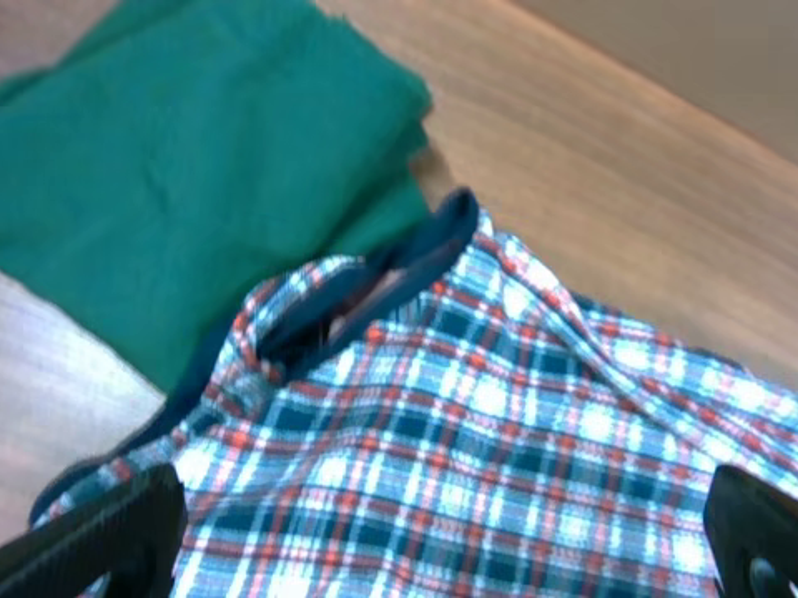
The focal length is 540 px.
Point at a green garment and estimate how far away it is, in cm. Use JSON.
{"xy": [167, 166], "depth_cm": 30.5}
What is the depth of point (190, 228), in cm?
30.6
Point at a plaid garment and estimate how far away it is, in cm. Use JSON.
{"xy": [484, 457], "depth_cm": 35.5}
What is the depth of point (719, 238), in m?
0.445
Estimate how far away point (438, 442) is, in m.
0.346
